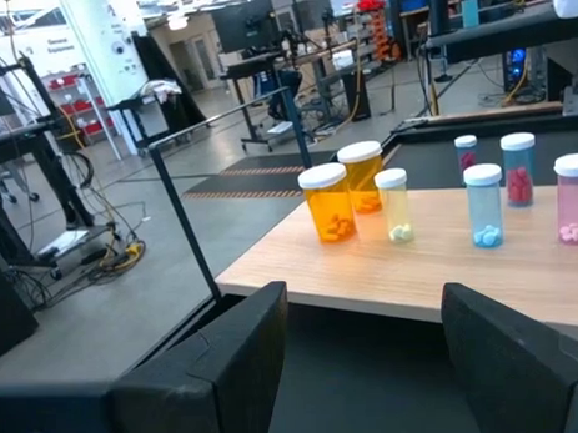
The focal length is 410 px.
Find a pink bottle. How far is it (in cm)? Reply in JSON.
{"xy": [577, 167], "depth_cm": 26.7}
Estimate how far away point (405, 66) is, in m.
3.833
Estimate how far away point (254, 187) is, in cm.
242.0
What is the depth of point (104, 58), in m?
3.135
